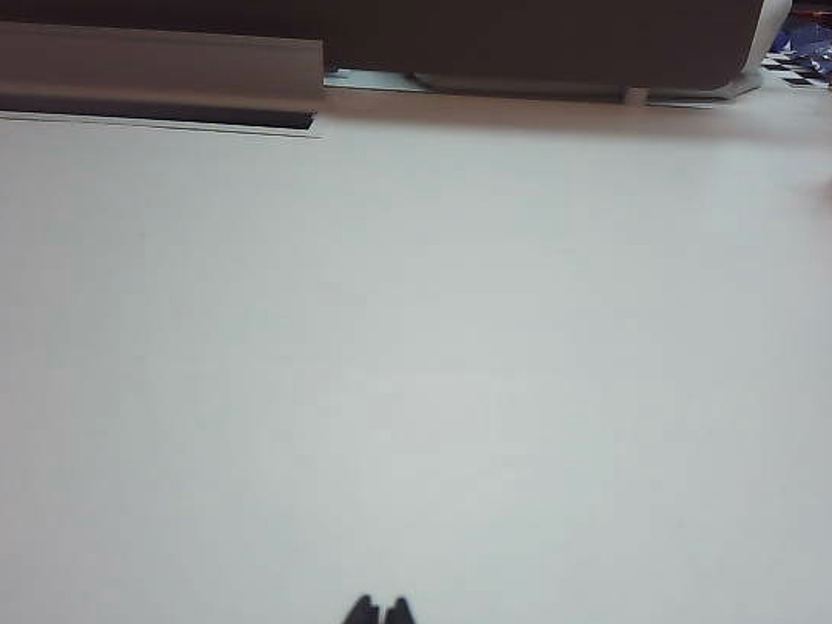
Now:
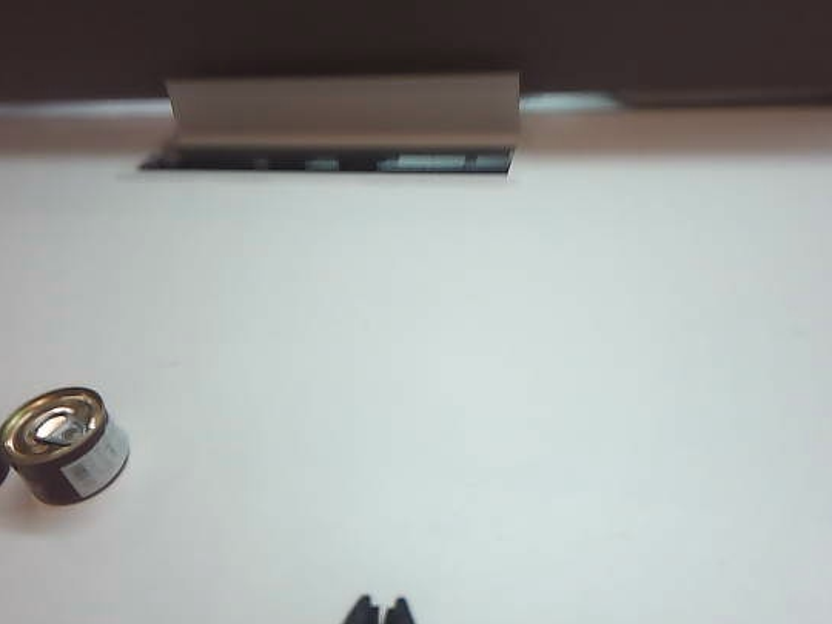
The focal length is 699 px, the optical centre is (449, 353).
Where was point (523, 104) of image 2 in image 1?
[325, 74]
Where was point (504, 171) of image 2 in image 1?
[305, 128]
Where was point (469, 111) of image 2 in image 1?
[272, 76]
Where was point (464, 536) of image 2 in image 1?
[234, 399]
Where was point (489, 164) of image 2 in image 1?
[291, 121]
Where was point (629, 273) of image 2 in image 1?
[420, 204]
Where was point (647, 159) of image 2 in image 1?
[443, 127]
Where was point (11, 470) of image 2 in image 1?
out of view
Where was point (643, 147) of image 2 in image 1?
[440, 119]
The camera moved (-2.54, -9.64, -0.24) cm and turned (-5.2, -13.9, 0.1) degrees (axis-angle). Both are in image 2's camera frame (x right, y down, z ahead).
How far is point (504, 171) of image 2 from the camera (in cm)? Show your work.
In image 1: (305, 128)
Lens distortion: small
Without the rotation = (305, 128) rotated by (5.2, 13.9, -0.1) degrees = (474, 61)
Parallax in y = 61 - 171 = -110 px
Pixels from centre = 61 - 353 = -292 px
Depth = (focal length * move down - pixels from centre * move ahead) / parallax = (699 * (-9.64) - (-292) * (-0.24)) / (-110) = (-6738.36 - 70.08) / (-110) = -6808.44 / (-110) = 61.9 cm
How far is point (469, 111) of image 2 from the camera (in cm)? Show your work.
In image 1: (272, 76)
Lens distortion: small
Without the rotation = (272, 76) rotated by (5.2, 13.9, -0.1) degrees = (441, 10)
Parallax in y = 10 - 111 = -101 px
Pixels from centre = 10 - 353 = -343 px
Depth = (focal length * move down - pixels from centre * move ahead) / parallax = (699 * (-9.64) - (-343) * (-0.24)) / (-101) = (-6738.36 - 82.32) / (-101) = -6820.68 / (-101) = 67.5 cm
